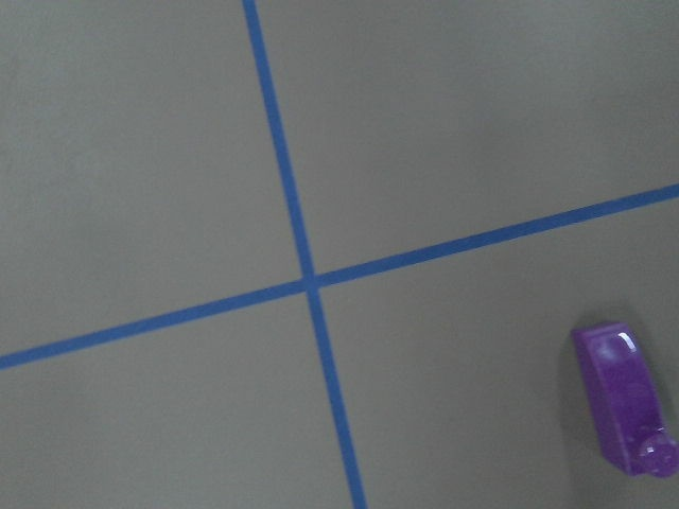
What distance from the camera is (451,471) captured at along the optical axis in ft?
1.182

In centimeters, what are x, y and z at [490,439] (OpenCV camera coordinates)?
(11.0, 13.3, 36.0)

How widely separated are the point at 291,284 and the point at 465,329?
13.4 centimetres

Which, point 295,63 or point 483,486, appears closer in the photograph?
point 483,486

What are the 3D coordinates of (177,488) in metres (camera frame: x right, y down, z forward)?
(-0.121, 0.172, 0.368)

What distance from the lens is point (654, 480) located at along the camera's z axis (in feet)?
1.164

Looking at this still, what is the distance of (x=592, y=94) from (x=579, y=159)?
51 mm

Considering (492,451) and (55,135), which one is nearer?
(492,451)

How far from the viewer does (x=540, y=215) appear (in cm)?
36.8

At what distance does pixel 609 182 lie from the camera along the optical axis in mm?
367

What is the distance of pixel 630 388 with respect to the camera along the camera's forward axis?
1.074ft

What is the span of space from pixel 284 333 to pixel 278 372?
3.0 centimetres

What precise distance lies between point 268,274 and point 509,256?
18.1cm

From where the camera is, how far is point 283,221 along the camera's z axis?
37.6 centimetres

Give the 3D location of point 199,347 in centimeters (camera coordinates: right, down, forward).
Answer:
(-10.6, 6.8, 37.3)

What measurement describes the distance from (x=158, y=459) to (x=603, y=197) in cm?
38.5

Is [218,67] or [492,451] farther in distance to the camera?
[218,67]

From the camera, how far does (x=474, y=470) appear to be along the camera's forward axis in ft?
1.180

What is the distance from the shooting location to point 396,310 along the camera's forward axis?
36.8cm

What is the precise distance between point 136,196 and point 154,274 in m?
0.062

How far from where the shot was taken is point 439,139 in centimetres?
37.5
